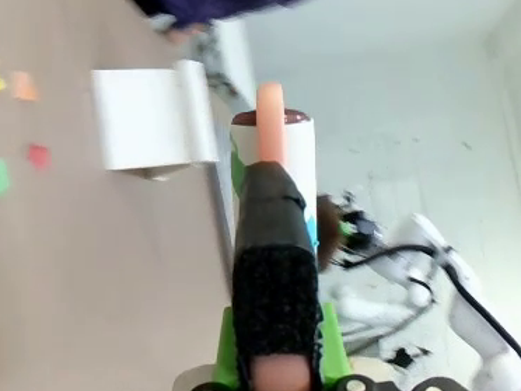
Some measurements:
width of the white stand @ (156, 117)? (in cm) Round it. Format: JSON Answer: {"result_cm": 11}
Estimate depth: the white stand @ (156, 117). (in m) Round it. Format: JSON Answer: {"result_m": 0.50}
